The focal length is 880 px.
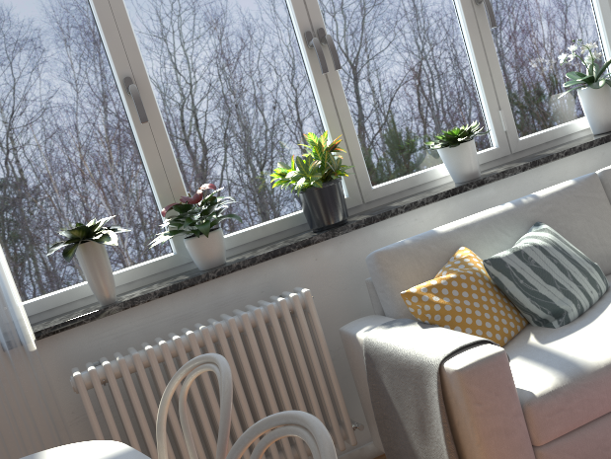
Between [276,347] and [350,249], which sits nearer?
[276,347]

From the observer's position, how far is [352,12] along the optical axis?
3.73 meters

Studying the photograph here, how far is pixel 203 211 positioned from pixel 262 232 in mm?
345

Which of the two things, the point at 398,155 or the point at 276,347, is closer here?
the point at 276,347

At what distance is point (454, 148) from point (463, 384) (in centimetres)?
150

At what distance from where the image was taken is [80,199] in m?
3.40

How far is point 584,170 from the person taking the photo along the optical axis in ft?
12.5

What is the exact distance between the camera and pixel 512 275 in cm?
294

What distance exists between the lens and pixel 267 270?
337 cm

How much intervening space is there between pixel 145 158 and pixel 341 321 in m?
0.99

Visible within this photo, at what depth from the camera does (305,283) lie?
11.2 feet

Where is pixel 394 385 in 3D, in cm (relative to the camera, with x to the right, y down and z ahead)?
(29, 50, 280)

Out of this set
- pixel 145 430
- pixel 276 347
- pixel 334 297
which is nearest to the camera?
pixel 145 430

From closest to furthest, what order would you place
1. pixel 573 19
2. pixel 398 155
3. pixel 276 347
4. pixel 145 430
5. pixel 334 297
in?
pixel 145 430, pixel 276 347, pixel 334 297, pixel 398 155, pixel 573 19

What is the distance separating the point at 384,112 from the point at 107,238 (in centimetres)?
134

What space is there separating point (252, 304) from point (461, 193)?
994 millimetres

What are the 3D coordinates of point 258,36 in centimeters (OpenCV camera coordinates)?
(-19, -78, 361)

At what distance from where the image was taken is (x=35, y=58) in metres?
3.35

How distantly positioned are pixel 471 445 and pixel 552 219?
1.21m

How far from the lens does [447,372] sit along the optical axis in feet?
7.96

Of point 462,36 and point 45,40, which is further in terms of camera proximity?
point 462,36

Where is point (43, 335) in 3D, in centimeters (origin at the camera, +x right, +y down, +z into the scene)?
(-90, 37, 309)

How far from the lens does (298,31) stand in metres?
3.63
